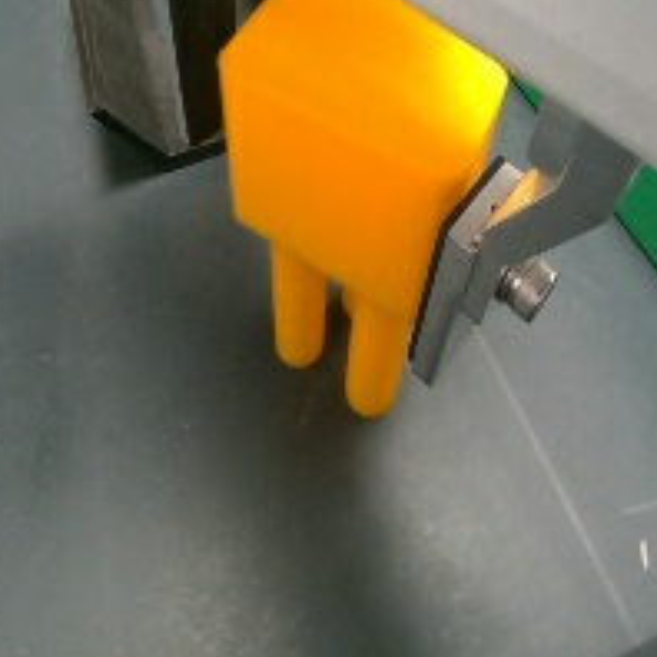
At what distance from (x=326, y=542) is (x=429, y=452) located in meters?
0.04

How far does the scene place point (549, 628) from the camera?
167mm

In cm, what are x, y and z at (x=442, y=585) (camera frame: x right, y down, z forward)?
(3.7, 6.2, 17.0)

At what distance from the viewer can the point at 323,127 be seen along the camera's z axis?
12.5cm

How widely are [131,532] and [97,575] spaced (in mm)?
14

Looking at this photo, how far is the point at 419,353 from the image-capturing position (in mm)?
140

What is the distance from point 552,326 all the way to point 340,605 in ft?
0.40

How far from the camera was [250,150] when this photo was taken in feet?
0.46

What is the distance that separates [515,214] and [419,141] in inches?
1.09

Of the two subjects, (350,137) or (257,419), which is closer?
(350,137)

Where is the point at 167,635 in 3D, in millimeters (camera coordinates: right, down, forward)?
(-50, 72, 158)

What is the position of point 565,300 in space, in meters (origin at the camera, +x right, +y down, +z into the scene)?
(0.098, -0.009, 0.223)

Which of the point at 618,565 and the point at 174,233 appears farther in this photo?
the point at 174,233

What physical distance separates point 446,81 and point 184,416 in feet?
0.41

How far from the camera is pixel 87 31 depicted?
234 mm

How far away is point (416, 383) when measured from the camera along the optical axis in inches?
7.94

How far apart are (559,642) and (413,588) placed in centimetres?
4.5

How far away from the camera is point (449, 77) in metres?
0.13

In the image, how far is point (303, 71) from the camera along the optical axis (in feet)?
0.43

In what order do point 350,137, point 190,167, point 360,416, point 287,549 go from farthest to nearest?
1. point 190,167
2. point 360,416
3. point 287,549
4. point 350,137

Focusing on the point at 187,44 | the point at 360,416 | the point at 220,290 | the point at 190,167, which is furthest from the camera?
the point at 190,167

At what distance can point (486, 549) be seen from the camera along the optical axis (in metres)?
0.18

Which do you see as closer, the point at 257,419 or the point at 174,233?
the point at 257,419
